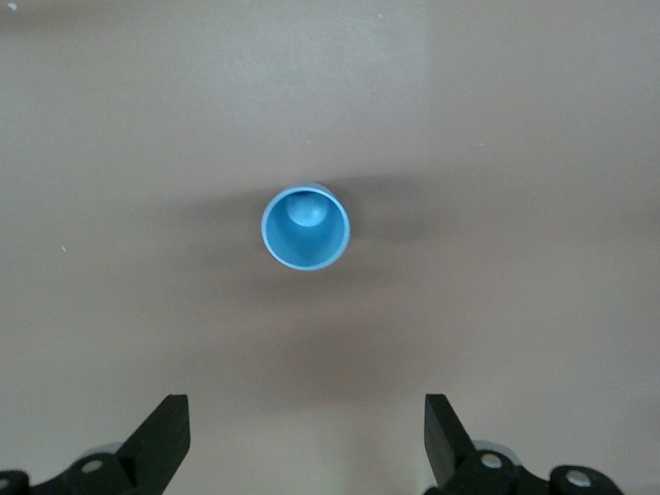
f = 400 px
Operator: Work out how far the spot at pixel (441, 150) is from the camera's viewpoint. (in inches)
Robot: 17.6 in
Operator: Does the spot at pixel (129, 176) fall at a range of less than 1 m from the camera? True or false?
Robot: true
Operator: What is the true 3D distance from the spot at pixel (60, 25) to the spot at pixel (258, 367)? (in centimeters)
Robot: 43.3 cm
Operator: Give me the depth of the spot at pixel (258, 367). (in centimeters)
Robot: 53.0 cm
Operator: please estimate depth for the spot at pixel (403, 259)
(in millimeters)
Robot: 490 mm
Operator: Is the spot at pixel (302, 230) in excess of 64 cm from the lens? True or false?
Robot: false
